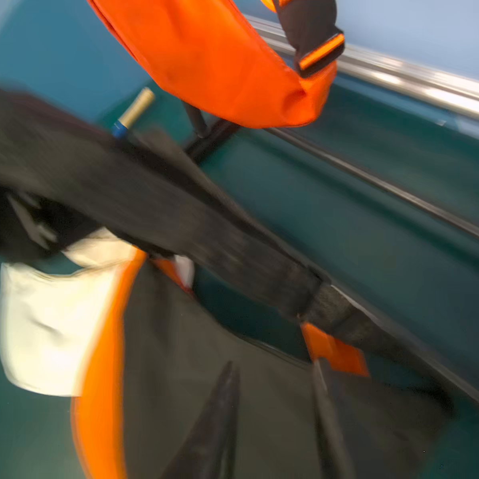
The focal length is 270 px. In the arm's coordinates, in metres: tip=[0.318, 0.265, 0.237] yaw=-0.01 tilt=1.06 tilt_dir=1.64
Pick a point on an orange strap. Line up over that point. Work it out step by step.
Orange strap: pixel (192, 42)
Where the gripper would land: (296, 410)
Gap right in the picture ≈ -0.076 m
Gap up in the picture ≈ 0.264 m
Picture right, in the arm's axes = (cos(yaw), sin(yaw)) = (cos(-0.01), sin(-0.01)) = (1.000, -0.010)
Picture up, in the arm's axes = (-sin(yaw), cos(yaw)) = (0.010, 1.000)
Move = gap right × picture right + gap up × picture up = -0.076 × (1.000, -0.010) + 0.264 × (0.010, 1.000) = (-0.073, 0.265) m
Target = tip + move = (0.318, 0.265) + (-0.073, 0.265) = (0.245, 0.530) m
Length of the move = √((-0.073)² + 0.265²) = 0.275 m
Lined up before moving (within 0.02 m)? 0.275 ≥ 0.02, so no
